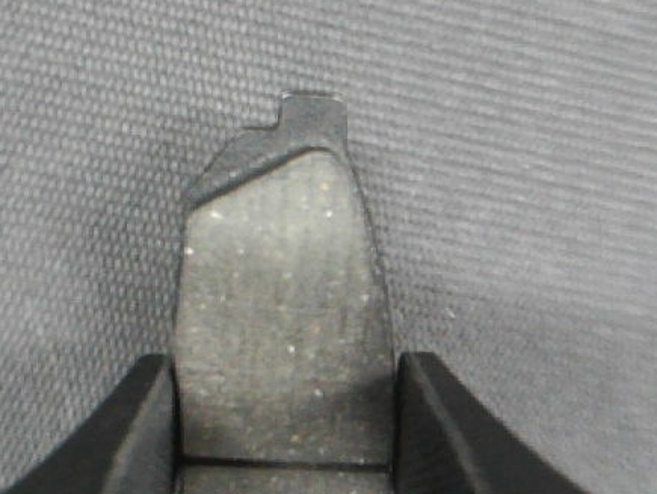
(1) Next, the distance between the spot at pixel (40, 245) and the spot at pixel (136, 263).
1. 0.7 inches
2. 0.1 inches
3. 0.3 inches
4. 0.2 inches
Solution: 1. 0.7 inches
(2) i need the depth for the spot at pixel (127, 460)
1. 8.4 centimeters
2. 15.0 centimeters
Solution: 1. 8.4 centimeters
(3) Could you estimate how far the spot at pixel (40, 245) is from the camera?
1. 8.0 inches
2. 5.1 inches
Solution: 2. 5.1 inches
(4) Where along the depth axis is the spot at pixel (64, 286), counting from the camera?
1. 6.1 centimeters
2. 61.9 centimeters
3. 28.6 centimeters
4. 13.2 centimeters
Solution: 4. 13.2 centimeters
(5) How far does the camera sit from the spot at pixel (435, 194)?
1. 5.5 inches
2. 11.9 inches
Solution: 1. 5.5 inches
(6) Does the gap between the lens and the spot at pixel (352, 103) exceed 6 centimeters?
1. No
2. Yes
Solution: 2. Yes
